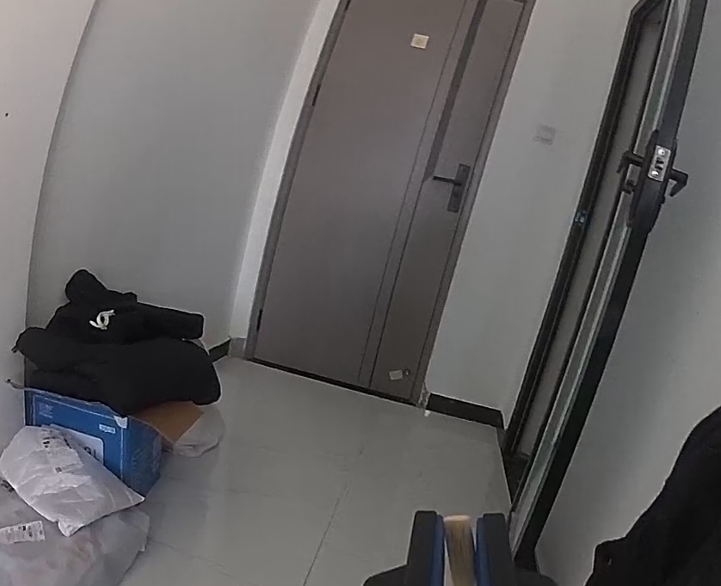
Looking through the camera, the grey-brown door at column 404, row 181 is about 2.29 metres away.
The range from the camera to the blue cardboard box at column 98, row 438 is 1.03 metres.
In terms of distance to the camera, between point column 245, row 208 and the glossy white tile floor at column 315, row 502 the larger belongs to point column 245, row 208.
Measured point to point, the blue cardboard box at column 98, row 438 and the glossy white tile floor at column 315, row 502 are 0.63 metres apart.
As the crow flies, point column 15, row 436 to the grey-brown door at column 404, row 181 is 1.81 metres.
